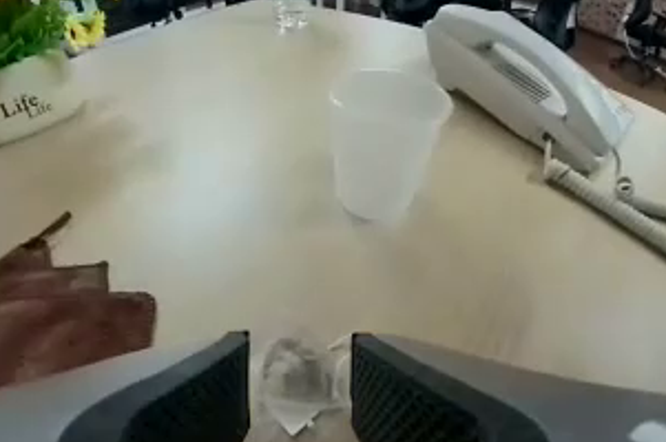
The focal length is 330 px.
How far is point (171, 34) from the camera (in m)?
0.519
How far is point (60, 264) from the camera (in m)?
0.175
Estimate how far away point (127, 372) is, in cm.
6.7
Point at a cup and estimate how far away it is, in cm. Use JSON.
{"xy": [390, 162], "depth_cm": 17.5}
